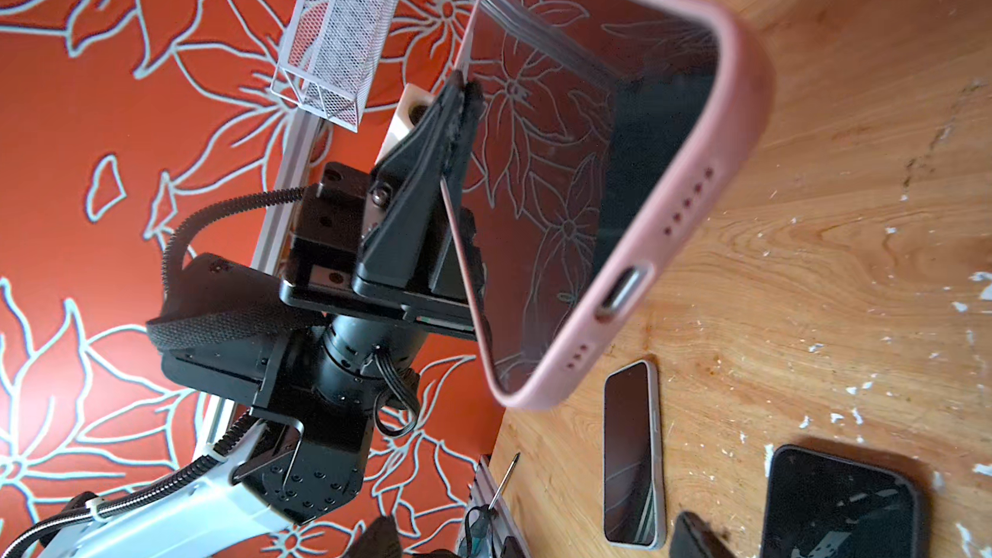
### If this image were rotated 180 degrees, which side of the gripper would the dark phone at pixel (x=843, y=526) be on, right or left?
left

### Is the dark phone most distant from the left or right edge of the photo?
left

